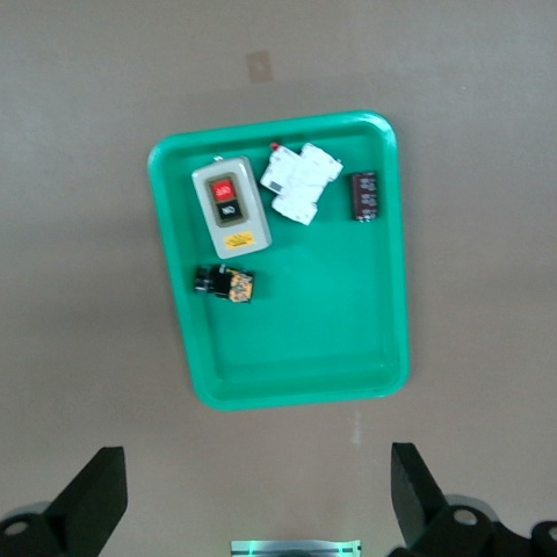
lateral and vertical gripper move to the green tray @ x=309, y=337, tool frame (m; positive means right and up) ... [0.03, -0.04]
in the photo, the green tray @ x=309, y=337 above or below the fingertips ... above
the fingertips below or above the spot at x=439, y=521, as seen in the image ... above
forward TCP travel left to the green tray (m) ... 0.39
